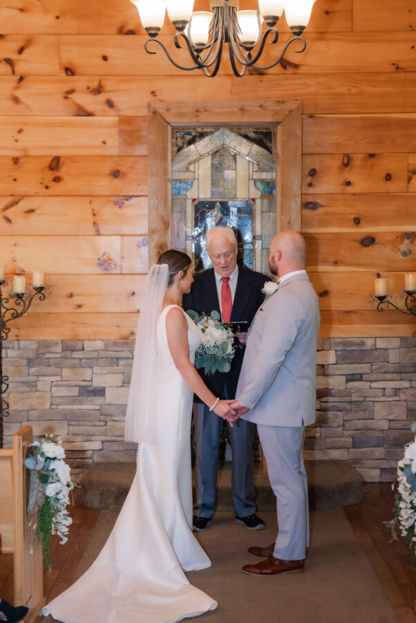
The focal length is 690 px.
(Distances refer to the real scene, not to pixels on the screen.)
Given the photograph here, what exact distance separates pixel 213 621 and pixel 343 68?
3810 millimetres

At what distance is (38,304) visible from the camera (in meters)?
5.08

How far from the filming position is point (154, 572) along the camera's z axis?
328 centimetres

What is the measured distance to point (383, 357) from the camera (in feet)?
16.7

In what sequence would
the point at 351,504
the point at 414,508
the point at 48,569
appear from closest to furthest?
the point at 414,508, the point at 48,569, the point at 351,504

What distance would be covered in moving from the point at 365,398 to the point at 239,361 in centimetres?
134

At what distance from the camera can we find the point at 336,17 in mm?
4974

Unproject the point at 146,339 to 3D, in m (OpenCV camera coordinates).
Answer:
(-0.32, 0.14, 3.60)

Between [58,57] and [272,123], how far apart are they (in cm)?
160

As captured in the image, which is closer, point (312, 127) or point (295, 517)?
point (295, 517)

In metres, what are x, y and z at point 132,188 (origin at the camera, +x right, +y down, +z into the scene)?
(-0.55, -0.89, 5.04)

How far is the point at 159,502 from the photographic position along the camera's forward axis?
3544mm

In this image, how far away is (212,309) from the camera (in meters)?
4.39

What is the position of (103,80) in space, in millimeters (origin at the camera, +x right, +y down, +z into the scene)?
(-747, -1653, 5010)

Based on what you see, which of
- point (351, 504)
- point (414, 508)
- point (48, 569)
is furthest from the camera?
point (351, 504)

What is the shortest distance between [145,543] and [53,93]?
3.26 metres

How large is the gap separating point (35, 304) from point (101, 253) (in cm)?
61

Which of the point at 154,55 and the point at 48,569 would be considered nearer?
the point at 48,569

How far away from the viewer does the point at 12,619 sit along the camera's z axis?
2.79 m

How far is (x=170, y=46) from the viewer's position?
4980 mm

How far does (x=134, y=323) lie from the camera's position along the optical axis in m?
5.09

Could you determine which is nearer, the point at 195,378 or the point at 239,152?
the point at 195,378

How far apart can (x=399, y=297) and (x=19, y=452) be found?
319 centimetres
